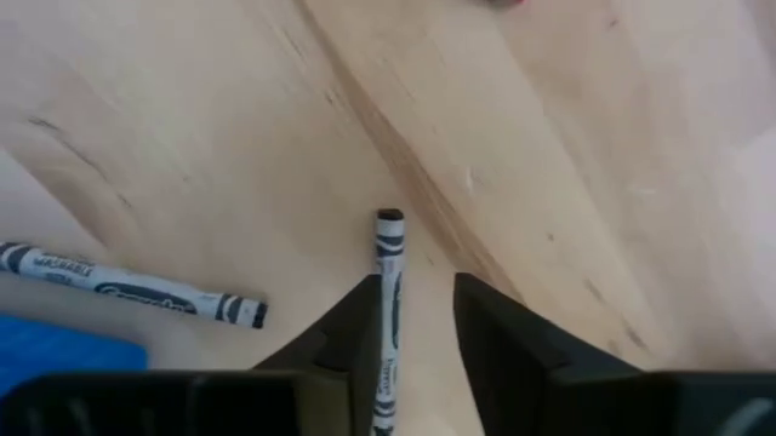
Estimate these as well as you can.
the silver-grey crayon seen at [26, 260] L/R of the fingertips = left
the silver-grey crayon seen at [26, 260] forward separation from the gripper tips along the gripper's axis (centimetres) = 0.7
